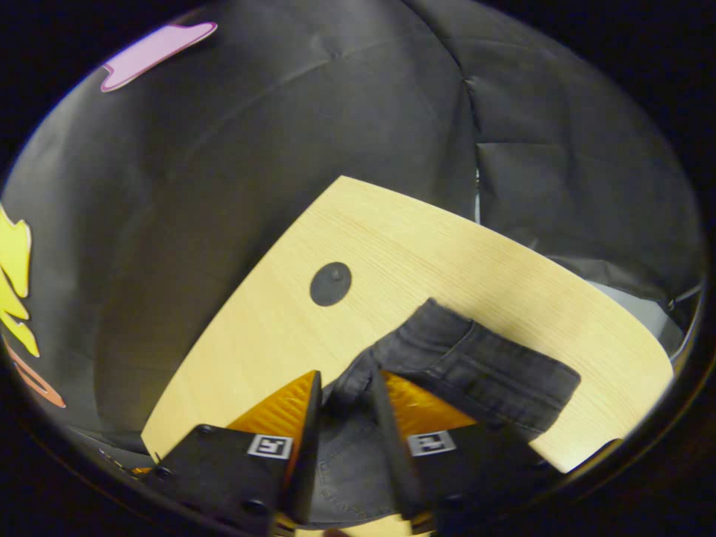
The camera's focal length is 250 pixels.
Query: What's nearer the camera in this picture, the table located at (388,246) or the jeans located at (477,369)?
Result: jeans
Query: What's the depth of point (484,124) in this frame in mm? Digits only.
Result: 428
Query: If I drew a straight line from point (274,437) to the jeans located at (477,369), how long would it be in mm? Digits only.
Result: 144
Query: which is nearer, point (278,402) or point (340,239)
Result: point (278,402)
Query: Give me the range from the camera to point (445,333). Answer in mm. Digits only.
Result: 174
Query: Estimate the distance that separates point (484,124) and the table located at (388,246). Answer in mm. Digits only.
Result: 515
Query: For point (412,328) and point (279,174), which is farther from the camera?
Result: point (279,174)
